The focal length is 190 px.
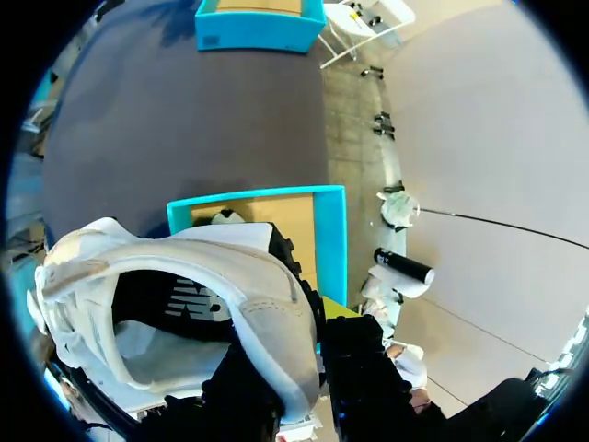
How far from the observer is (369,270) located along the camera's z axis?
161.4 centimetres

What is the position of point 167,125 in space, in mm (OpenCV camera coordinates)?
(-319, -228, 309)

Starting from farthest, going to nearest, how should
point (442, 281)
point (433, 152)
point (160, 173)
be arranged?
point (442, 281), point (433, 152), point (160, 173)

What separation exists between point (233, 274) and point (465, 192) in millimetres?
1378

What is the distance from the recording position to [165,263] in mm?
75

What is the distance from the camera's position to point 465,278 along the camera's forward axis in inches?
40.30

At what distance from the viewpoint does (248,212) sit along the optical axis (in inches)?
16.27

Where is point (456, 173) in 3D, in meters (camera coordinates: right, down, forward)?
(0.977, -0.348, 0.968)

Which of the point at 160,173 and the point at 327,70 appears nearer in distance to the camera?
the point at 160,173

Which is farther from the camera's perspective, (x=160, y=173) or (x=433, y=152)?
(x=433, y=152)

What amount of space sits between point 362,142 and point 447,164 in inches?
26.93

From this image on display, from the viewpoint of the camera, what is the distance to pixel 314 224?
0.476 m

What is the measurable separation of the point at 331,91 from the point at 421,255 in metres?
1.532

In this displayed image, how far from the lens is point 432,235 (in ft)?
4.258

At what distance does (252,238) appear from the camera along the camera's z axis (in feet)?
0.374

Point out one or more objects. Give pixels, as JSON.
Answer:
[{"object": "shoe", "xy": [249, 267]}]

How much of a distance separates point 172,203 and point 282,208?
25.0 centimetres

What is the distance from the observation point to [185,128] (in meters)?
0.329
